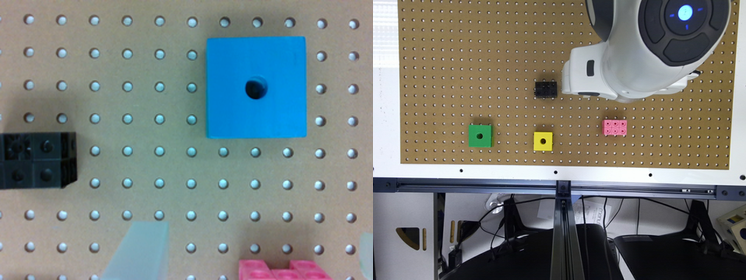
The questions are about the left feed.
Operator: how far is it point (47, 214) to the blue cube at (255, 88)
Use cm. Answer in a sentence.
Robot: The estimated distance from the blue cube at (255, 88) to point (47, 214) is 19.0 cm.
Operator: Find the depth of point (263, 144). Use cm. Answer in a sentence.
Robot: The distance from the camera to point (263, 144) is 28.3 cm.
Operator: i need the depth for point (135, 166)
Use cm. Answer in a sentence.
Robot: Measured from the camera, point (135, 166) is 28.3 cm away.
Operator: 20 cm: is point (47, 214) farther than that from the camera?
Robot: Yes
